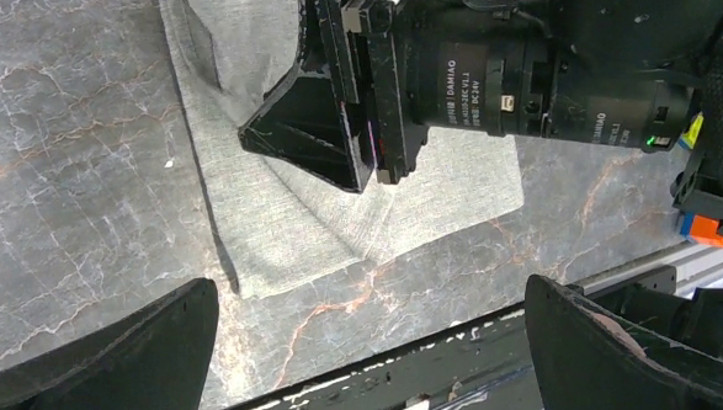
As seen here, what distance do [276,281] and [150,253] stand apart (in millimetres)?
81

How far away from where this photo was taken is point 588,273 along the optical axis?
0.54 metres

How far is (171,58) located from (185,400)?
229 millimetres

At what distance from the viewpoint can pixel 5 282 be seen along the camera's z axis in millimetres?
270

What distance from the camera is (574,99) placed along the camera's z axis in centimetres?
19.4

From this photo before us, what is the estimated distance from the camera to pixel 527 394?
50.6 centimetres

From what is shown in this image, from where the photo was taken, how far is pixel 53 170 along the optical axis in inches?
10.88

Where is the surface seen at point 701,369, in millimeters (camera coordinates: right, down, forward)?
(52, 25, 79)

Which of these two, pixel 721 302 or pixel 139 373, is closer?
pixel 139 373

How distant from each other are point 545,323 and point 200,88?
0.810 feet

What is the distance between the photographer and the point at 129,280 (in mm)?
302

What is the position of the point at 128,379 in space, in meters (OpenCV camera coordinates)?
(-0.042, 0.031, 0.095)

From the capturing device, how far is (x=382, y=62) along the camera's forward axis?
200 mm

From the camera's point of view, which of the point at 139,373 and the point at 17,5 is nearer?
the point at 139,373

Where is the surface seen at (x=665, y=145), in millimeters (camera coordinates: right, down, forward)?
(114, -22, 196)

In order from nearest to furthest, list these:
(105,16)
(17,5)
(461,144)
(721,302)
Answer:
(17,5)
(105,16)
(461,144)
(721,302)

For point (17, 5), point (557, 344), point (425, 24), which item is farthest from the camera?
point (17, 5)

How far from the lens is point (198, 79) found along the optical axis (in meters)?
0.31

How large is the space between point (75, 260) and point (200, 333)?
0.628 feet

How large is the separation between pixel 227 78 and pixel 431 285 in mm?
223

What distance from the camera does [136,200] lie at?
0.30 meters

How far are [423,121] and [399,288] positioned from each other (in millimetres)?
207

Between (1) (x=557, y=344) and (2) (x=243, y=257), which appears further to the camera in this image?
(2) (x=243, y=257)
